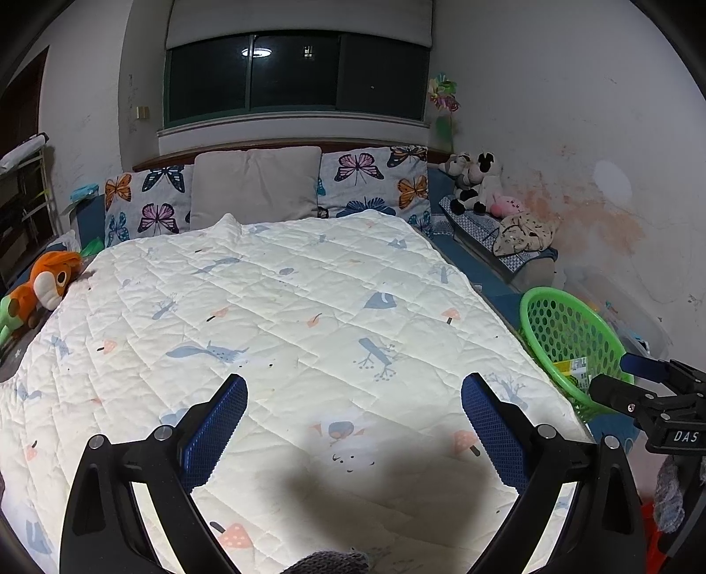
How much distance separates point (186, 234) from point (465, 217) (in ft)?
4.013

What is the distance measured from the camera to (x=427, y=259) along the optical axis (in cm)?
48.3

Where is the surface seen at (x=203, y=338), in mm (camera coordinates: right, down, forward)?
(-176, 45, 287)

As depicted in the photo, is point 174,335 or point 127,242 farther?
point 127,242

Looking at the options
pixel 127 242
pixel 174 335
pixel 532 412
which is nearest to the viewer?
pixel 532 412

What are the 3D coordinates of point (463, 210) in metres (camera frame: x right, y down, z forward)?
(0.570, -0.463, 1.263)

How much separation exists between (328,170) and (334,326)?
38.88 inches

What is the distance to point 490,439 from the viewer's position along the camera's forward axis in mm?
77

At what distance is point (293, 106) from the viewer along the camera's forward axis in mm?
1589

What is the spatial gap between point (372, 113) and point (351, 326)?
2024 mm

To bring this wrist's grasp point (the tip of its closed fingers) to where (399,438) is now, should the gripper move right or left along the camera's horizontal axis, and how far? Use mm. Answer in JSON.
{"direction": "right", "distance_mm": 41}

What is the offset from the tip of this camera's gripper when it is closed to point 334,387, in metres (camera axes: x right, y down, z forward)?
(-0.017, 0.048, 0.122)

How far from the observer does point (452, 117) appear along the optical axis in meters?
1.444

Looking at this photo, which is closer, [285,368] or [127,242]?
[285,368]

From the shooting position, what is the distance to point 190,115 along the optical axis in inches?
55.39

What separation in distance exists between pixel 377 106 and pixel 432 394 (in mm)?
2144

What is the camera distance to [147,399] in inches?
8.23

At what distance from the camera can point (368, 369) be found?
10.73 inches

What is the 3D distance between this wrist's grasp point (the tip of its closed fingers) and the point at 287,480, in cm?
12.3

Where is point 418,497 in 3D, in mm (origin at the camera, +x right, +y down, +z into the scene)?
(52, 152, 166)

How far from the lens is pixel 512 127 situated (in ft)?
3.296

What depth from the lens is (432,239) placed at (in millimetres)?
1348

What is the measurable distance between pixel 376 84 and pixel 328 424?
2.231 m

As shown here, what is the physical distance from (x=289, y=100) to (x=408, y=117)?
935mm

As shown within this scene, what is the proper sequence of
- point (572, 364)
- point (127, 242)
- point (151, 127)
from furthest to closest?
1. point (151, 127)
2. point (127, 242)
3. point (572, 364)

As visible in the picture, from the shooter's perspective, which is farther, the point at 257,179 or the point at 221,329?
the point at 257,179

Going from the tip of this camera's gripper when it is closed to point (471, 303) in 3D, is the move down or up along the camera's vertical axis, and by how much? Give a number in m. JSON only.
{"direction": "up", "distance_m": 0.031}
